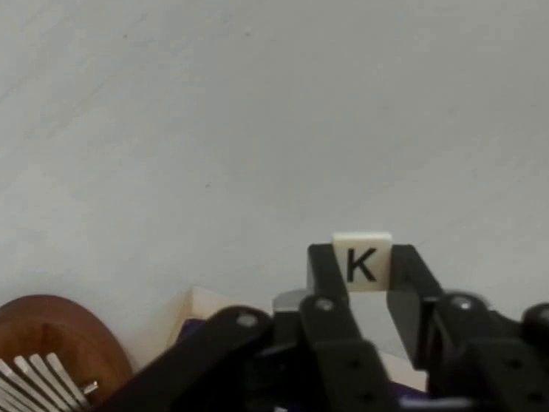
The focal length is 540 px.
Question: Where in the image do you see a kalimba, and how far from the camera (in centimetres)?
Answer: (86, 330), 19.4 cm

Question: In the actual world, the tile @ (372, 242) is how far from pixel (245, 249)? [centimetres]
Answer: 5.1 cm

